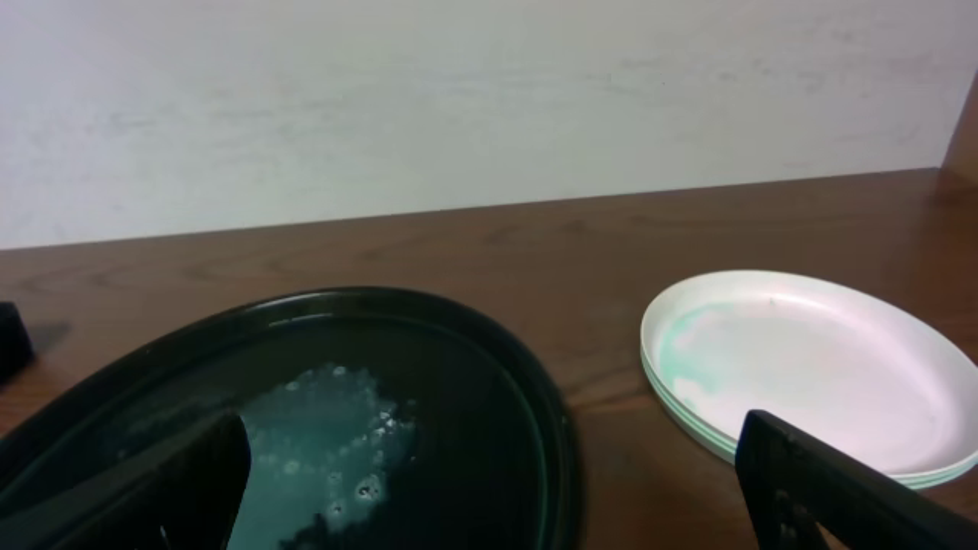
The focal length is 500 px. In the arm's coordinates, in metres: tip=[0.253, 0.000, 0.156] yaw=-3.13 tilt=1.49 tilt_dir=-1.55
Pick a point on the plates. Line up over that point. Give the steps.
Plates: pixel (818, 372)
Going straight down, the gripper lands: below the image
Error right in the image ≈ 0.197 m
Error up in the image ≈ 0.182 m
Image right, in the arm's axes = (cos(yaw), sin(yaw)) = (cos(-3.13), sin(-3.13)) = (-1.000, -0.012)
Image up, in the arm's axes = (-sin(yaw), cos(yaw)) = (0.012, -1.000)
Move = error right × image right + error up × image up = 0.197 × (-1.000, -0.012) + 0.182 × (0.012, -1.000) = (-0.195, -0.184) m
Goal = tip + move = (0.253, 0.000) + (-0.195, -0.184) = (0.058, -0.184) m
Length of the move = √((-0.195)² + (-0.184)²) = 0.268 m
Lined up already (within 0.02 m)? 0.268 ≥ 0.02, so no
